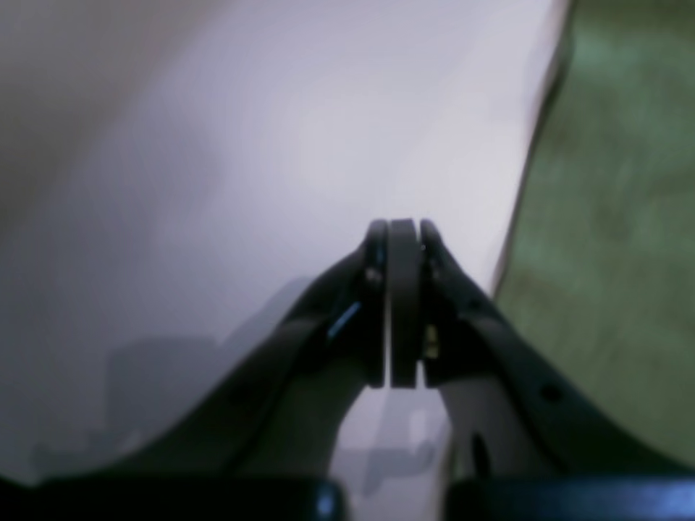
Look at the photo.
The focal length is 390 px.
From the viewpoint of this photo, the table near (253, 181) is 206 mm away.
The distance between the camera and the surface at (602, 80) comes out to 190 mm.
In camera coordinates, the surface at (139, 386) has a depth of 206 mm.
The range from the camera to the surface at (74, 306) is 215 mm.
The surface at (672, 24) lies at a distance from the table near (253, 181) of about 240 mm.
